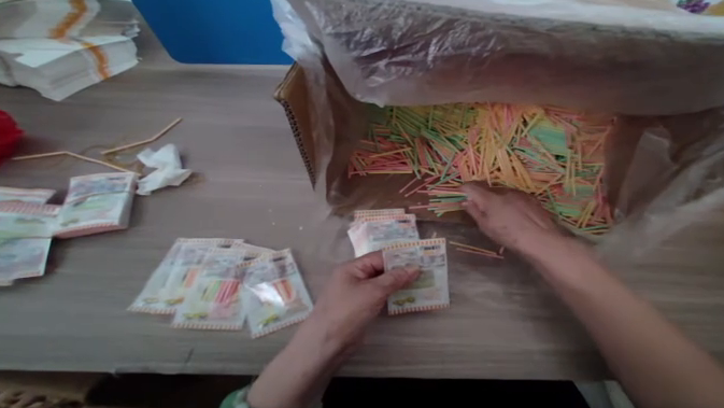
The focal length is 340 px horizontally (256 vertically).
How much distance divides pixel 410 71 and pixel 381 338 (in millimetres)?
337

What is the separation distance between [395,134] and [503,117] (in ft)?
0.525

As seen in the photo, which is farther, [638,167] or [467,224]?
[467,224]

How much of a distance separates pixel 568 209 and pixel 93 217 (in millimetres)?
582

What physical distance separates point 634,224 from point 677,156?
0.101 m

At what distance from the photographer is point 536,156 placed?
0.424 metres

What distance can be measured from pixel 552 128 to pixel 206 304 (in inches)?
19.69

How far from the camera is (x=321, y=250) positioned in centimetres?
43.3

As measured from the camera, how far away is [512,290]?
0.383 meters

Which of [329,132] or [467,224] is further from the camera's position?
[467,224]

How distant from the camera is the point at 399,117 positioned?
484 millimetres

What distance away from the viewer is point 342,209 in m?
0.444

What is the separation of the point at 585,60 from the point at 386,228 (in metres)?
0.318

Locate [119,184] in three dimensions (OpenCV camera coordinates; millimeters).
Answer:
(-295, -37, 481)

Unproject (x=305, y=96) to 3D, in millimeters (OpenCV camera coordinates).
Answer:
(-44, -113, 263)

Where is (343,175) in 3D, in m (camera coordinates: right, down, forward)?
(-0.024, -0.053, 0.474)

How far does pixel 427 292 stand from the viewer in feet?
1.142

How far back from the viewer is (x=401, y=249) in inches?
13.03

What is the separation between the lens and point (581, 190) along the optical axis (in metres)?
0.421

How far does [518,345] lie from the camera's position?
35.4 cm
